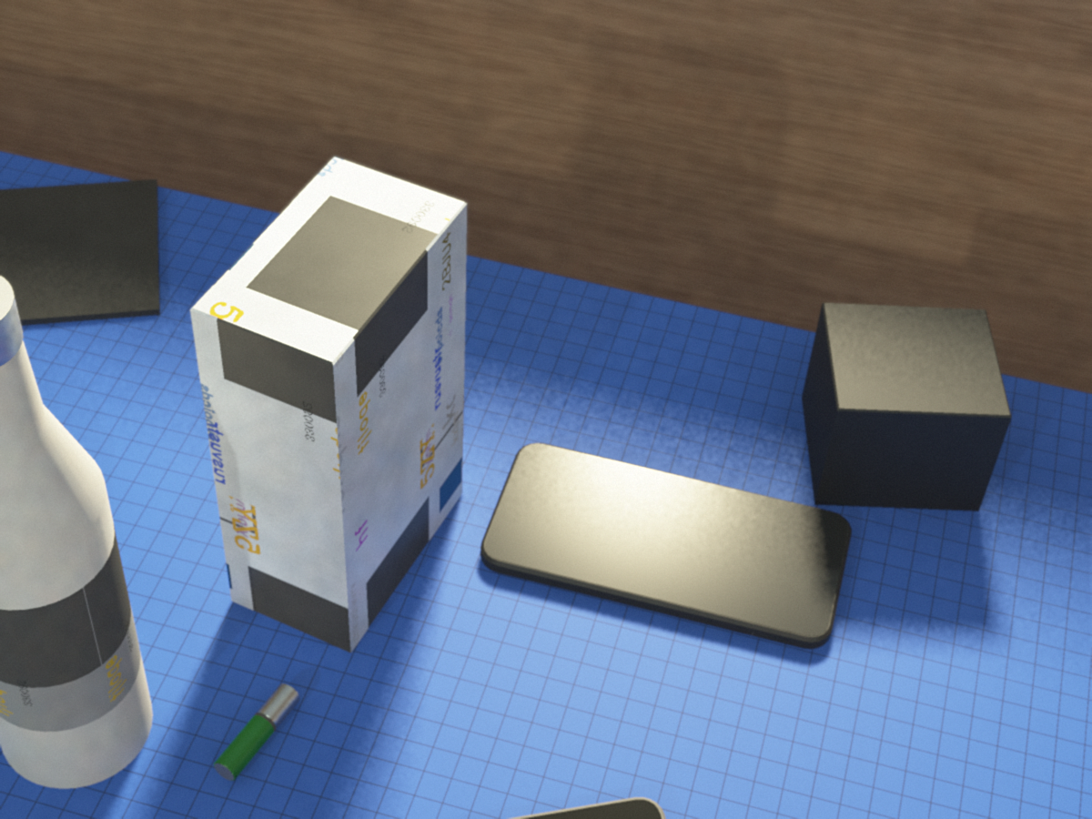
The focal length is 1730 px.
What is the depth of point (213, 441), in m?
0.668
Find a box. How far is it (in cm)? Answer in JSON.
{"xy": [903, 407], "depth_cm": 75.1}
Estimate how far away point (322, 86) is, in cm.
108.8
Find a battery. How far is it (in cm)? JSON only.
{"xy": [257, 732], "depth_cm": 68.6}
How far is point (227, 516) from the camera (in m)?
0.699
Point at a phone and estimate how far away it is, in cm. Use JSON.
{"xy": [670, 544], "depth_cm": 76.5}
